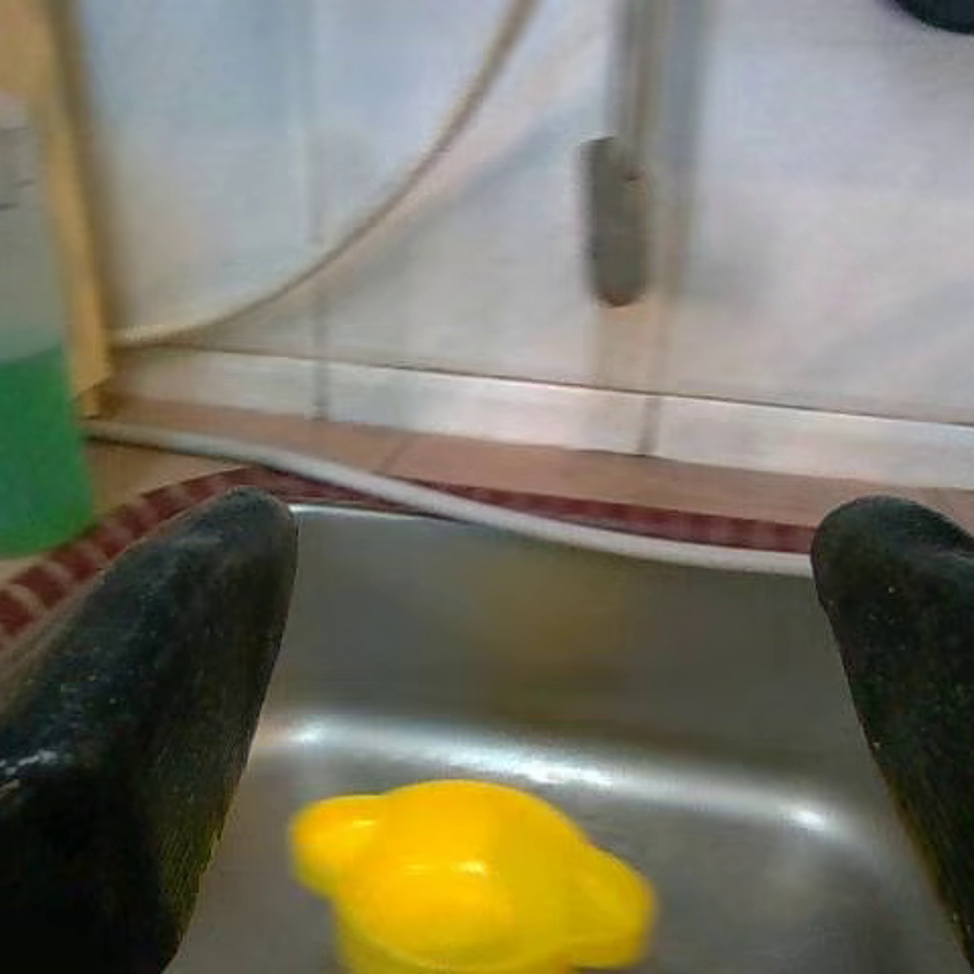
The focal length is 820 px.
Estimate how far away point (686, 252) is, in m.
0.41
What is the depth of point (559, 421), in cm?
45.5
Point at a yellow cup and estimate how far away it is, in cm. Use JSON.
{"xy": [471, 883], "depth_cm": 33.2}
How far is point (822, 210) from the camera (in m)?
0.39
